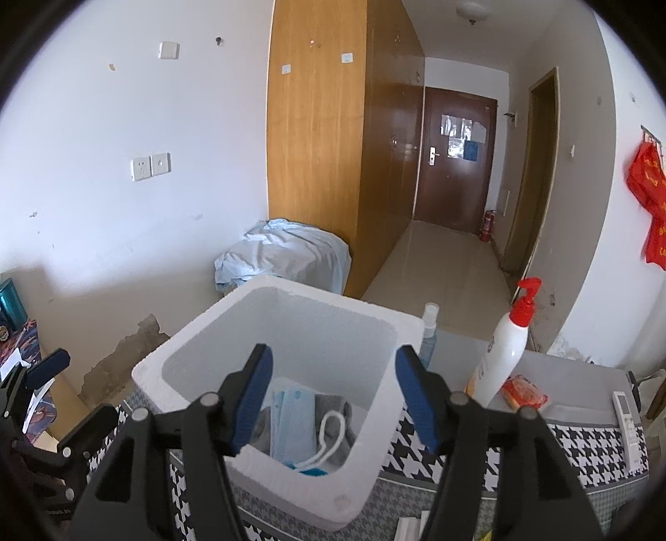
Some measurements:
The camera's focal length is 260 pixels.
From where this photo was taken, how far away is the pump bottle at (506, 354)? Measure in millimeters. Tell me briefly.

Approximately 226 mm.

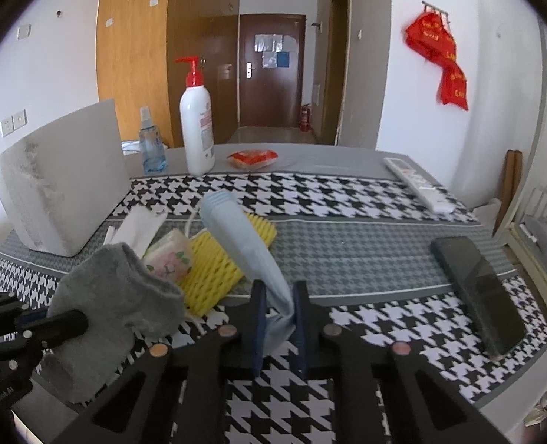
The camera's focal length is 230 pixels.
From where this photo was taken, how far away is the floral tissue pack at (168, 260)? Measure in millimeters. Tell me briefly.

Approximately 155 mm.

